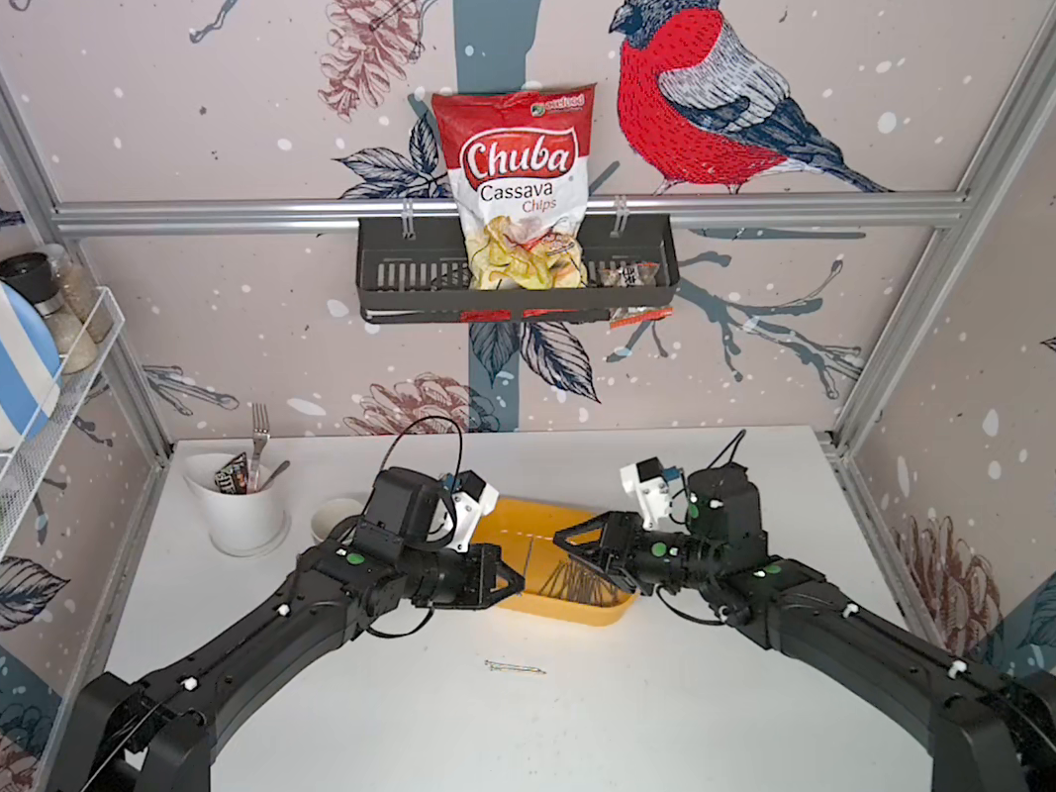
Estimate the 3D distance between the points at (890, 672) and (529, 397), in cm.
79.8
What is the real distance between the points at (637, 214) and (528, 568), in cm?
47.6
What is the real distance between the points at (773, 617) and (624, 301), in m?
0.46
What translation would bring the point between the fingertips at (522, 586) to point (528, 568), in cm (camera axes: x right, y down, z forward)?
1.0, -1.9, 1.9
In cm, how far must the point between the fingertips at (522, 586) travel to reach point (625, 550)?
13.5
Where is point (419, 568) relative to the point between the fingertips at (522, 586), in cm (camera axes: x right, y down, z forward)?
-11.0, -3.1, -11.3
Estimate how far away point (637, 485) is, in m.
0.81
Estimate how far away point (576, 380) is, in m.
1.22
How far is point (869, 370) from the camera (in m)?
1.17
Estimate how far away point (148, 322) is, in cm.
110.2
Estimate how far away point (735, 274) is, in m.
1.06
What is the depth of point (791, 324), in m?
1.15
